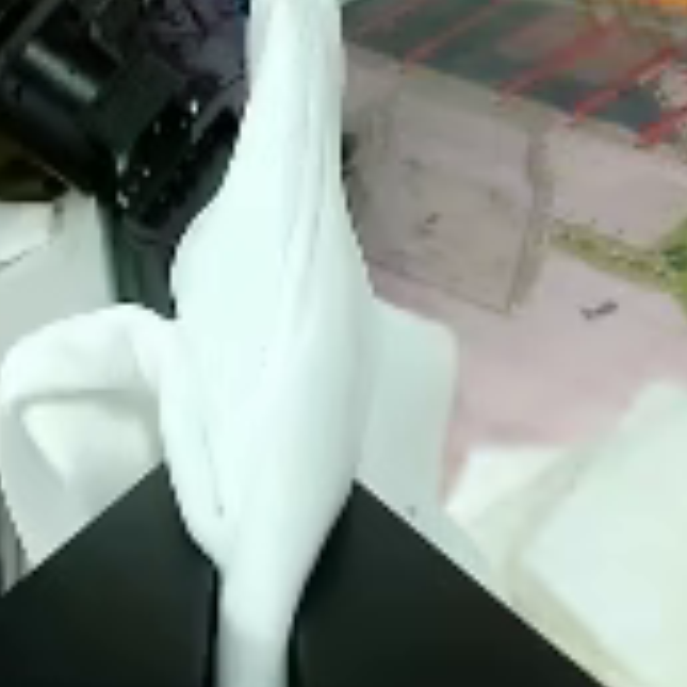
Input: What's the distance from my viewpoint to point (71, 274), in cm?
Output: 99.2 cm
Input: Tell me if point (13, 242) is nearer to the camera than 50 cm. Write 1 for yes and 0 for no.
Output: 0
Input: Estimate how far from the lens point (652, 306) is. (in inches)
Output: 24.9 in
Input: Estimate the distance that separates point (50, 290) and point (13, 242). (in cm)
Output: 12.6 cm
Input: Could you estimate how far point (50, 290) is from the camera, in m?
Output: 0.990 m
